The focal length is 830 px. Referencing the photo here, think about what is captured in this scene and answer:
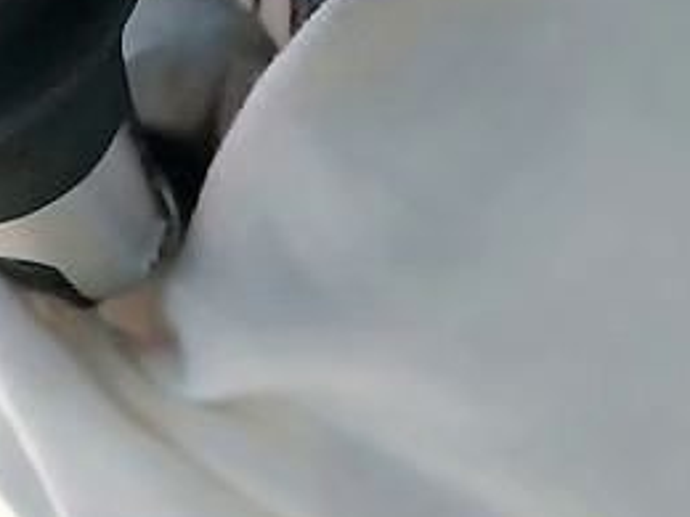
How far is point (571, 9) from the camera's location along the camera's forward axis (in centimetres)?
8.2

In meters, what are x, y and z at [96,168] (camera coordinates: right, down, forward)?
(-0.023, -0.008, 0.075)

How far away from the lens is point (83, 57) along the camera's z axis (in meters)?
0.063

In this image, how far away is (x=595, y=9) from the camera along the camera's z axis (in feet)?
0.269

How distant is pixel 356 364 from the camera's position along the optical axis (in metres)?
0.086

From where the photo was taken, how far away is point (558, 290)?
3.54 inches

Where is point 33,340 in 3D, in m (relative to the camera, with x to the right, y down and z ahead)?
(-0.033, 0.009, 0.085)

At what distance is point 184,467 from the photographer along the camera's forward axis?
91 mm

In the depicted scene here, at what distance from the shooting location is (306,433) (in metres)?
0.090

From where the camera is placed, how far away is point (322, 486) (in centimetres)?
9.2

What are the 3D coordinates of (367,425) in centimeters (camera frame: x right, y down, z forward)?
(0.2, 1.7, 9.1)

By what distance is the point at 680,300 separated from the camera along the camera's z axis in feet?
0.308
